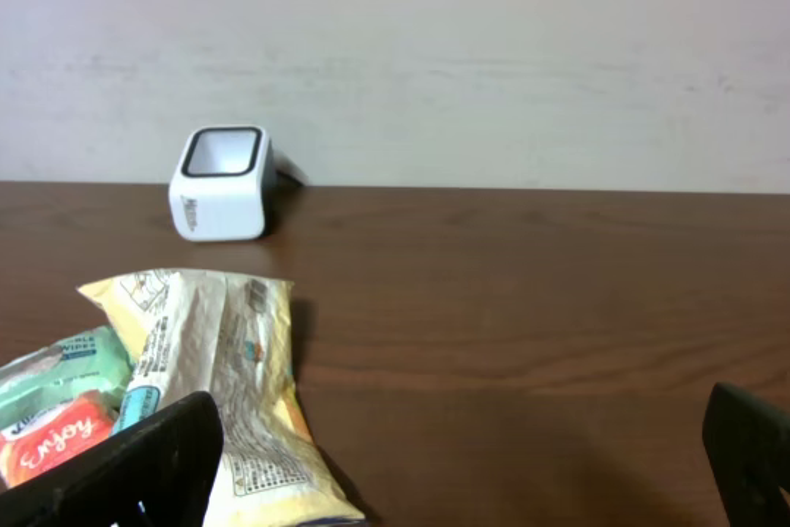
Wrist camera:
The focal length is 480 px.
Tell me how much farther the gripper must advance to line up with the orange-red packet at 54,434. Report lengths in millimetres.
104
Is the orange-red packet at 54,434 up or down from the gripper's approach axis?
down
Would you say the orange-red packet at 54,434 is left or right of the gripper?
left
